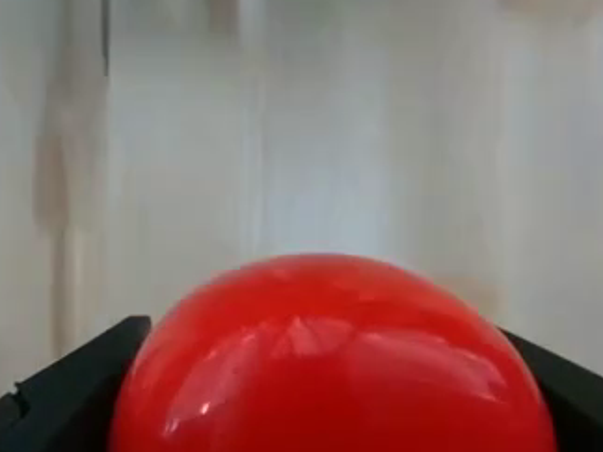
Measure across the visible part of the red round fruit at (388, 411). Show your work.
Actual size ≈ 4.9 cm
Edge pixels: (116, 411), (546, 411)
Size in the image = 546 - 116 = 430 px
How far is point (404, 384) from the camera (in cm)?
6.2
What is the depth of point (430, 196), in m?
0.20
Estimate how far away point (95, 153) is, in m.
0.20
